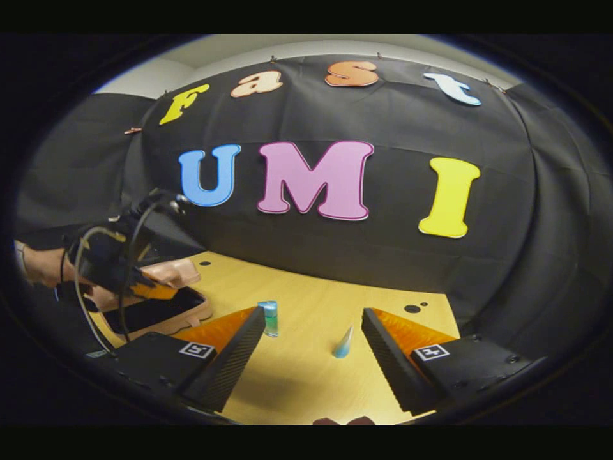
> Determine the distance from pixel (299, 326) to the bottle near (269, 317). In mm, please. Roughly is fine.
114 mm
> How far are pixel (256, 280) and pixel (371, 156) from each other? In mm, please. Roughly is fine.
627 mm
> Tell me: the bottle near (269, 317) or pixel (209, 185), which is nearer the camera?
the bottle near (269, 317)
> So how far away from us is pixel (299, 326) in this picture? In mm, please. Roughly is fine.
442 mm
> Which is farther away in this picture, pixel (426, 342) or pixel (334, 196)?
pixel (334, 196)
> Depth of pixel (371, 156) from the viewer? In mm, please. Roughly is fine.
514 mm
